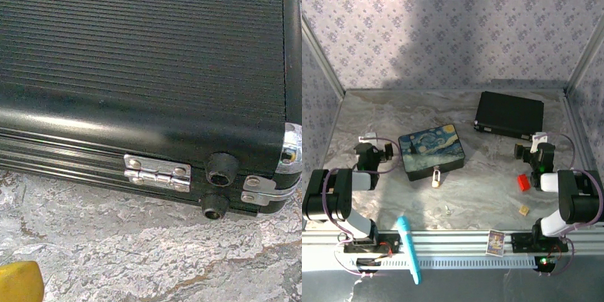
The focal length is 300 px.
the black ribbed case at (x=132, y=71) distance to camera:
5.8 inches
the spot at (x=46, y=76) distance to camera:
5.8 inches
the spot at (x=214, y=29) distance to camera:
6.6 inches
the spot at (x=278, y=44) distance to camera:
6.1 inches
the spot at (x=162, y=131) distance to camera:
5.0 inches
